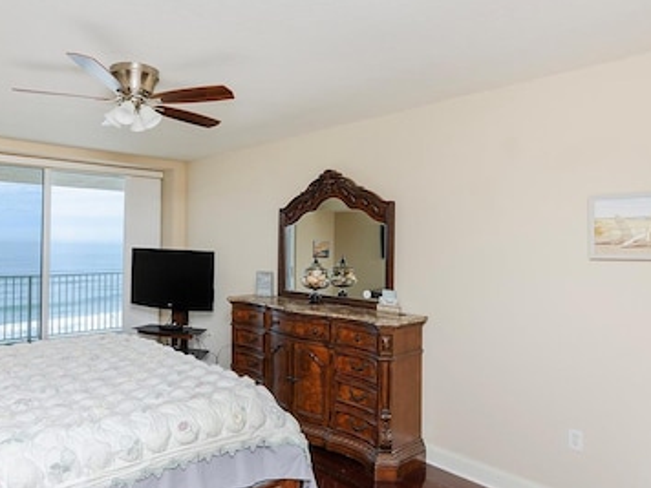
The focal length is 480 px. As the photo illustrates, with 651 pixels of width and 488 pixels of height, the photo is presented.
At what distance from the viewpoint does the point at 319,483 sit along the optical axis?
315cm

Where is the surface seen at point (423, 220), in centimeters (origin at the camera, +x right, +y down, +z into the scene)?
(68, -18, 369)

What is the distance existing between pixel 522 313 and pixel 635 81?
56.0 inches

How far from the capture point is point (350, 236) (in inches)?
158

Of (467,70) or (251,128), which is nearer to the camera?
(467,70)

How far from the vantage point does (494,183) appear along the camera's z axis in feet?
11.0

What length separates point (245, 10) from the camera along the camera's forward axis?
200 centimetres

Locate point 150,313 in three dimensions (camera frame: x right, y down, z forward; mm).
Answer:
(-2082, 817, 5387)

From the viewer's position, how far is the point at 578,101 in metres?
2.99

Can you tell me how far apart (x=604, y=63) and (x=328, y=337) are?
236 cm

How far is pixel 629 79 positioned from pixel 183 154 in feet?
12.9

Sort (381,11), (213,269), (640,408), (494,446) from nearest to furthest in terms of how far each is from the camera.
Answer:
(381,11) → (640,408) → (494,446) → (213,269)

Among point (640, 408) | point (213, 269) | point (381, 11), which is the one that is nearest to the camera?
point (381, 11)

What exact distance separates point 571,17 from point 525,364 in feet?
6.48

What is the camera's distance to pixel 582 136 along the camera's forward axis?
300 centimetres

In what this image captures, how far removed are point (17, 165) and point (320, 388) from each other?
3643mm

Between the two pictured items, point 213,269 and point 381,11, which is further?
point 213,269

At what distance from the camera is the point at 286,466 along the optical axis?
2274mm

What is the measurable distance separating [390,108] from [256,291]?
214 cm

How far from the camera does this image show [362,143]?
398 cm

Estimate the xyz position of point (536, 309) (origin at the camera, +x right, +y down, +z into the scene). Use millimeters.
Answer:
(1244, 397, 3180)

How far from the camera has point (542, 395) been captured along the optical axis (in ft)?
10.3

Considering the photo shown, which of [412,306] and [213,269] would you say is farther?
[213,269]
